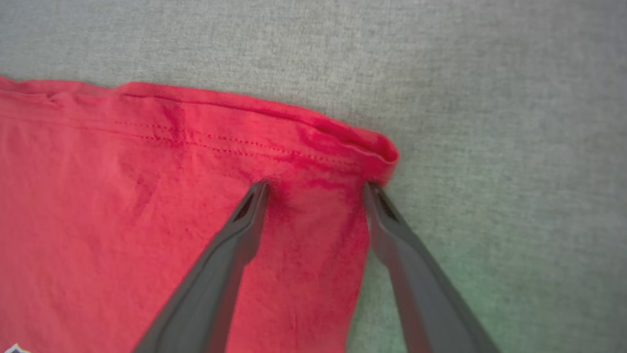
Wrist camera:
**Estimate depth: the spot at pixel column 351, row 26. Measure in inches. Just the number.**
3.8

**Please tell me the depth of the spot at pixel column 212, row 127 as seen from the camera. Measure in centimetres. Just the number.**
10.9

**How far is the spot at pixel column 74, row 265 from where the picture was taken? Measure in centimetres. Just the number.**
12.2

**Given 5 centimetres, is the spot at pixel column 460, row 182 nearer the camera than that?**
no

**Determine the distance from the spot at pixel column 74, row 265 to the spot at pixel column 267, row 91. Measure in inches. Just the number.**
5.4

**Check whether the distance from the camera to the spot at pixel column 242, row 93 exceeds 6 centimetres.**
yes

